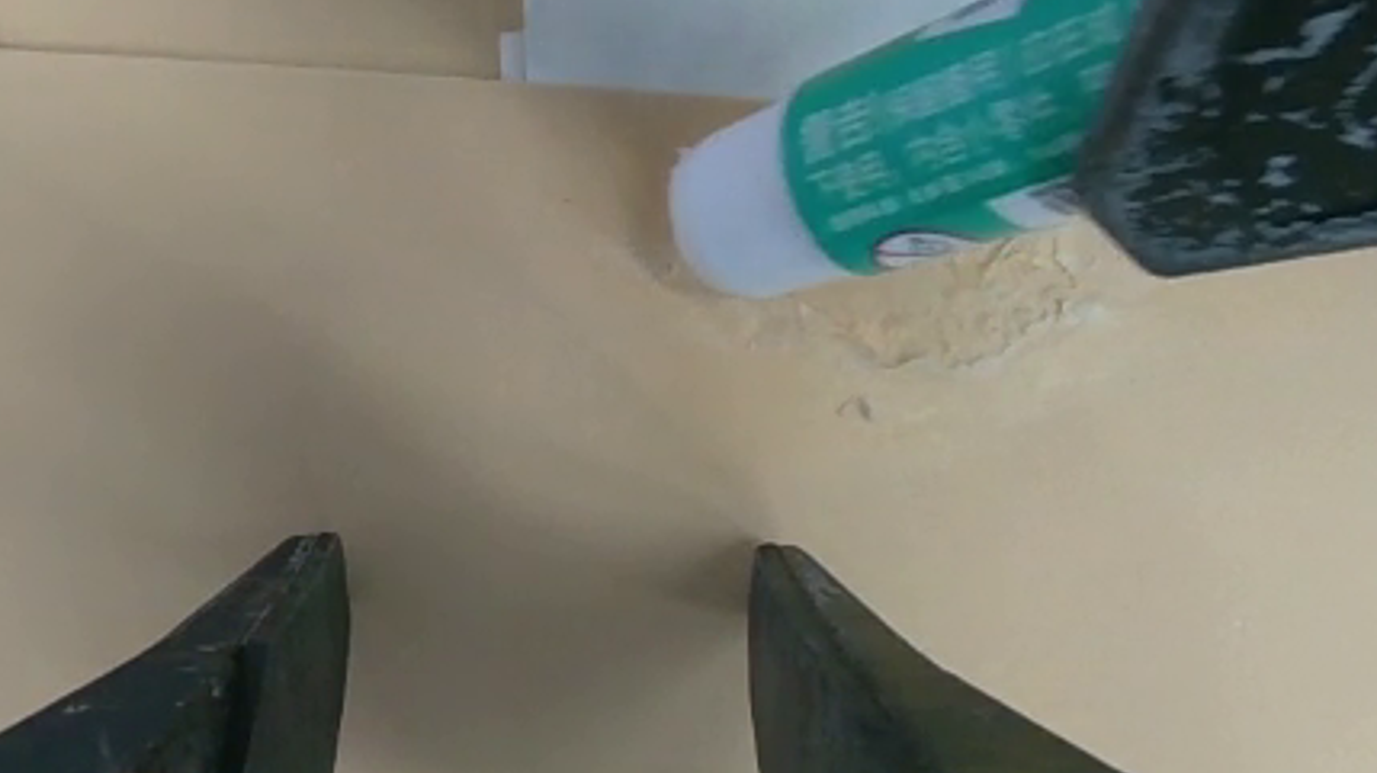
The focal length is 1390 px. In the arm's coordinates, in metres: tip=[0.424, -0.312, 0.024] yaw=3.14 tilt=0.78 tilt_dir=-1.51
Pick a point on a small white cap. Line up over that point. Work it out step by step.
Small white cap: pixel (746, 242)
Spot straight below the gripper: (539, 574)
Offset right in the image ≈ 0.021 m
Offset up in the image ≈ 0.036 m
Image right, in the arm's axes = (cos(yaw), sin(yaw)) = (cos(3.14), sin(3.14)) = (-1.000, 0.002)
Image up, in the arm's axes = (-sin(yaw), cos(yaw)) = (-0.002, -1.000)
Move = offset right * image right + offset up * image up = 0.021 * (-1.000, 0.002) + 0.036 * (-0.002, -1.000) = (-0.021, -0.036) m
Target = tip + move = (0.424, -0.312) + (-0.021, -0.036) = (0.403, -0.348) m
Length of the move = sqrt((-0.021)^2 + (-0.036)^2) = 0.042 m
Lined up already (within 0.02 m)? 0.042 >= 0.02, so no
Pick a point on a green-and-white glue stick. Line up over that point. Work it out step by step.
Green-and-white glue stick: pixel (897, 165)
Spot straight below the gripper: (539, 574)
Offset right in the image ≈ 0.031 m
Offset up in the image ≈ 0.042 m
Image right, in the arm's axes = (cos(yaw), sin(yaw)) = (cos(3.14), sin(3.14)) = (-1.000, 0.002)
Image up, in the arm's axes = (-sin(yaw), cos(yaw)) = (-0.002, -1.000)
Move = offset right * image right + offset up * image up = 0.031 * (-1.000, 0.002) + 0.042 * (-0.002, -1.000) = (-0.031, -0.042) m
Target = tip + move = (0.424, -0.312) + (-0.031, -0.042) = (0.393, -0.354) m
Length of the move = sqrt((-0.031)^2 + (-0.042)^2) = 0.052 m
Lined up already (within 0.02 m)? 0.052 >= 0.02, so no
